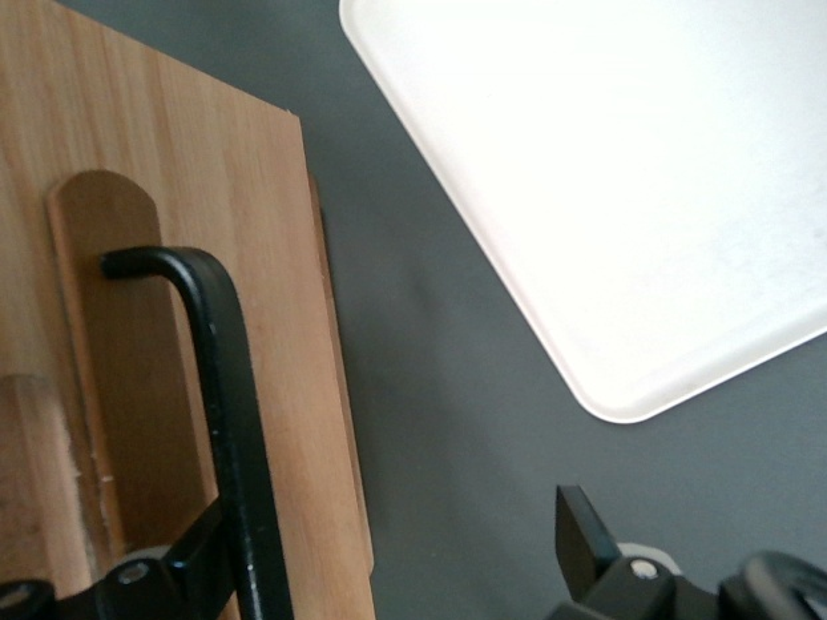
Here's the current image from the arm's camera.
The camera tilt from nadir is 23 deg.
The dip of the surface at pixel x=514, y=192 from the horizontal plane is 0 deg.
